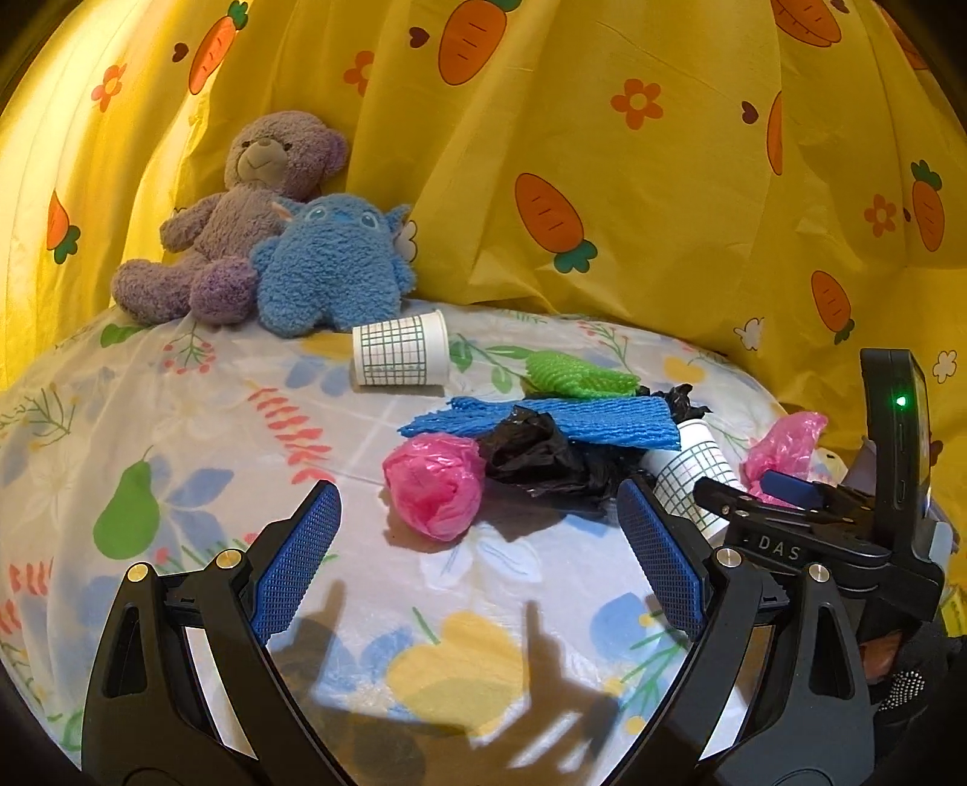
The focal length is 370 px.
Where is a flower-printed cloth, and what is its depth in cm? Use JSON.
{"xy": [515, 650], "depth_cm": 14.0}
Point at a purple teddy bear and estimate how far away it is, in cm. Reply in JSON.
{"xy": [280, 154], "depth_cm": 37.7}
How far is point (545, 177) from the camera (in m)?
0.443
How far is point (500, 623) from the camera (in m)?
0.153
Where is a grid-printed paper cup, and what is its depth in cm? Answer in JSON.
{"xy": [408, 350], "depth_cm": 29.1}
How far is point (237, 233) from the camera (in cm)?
39.5
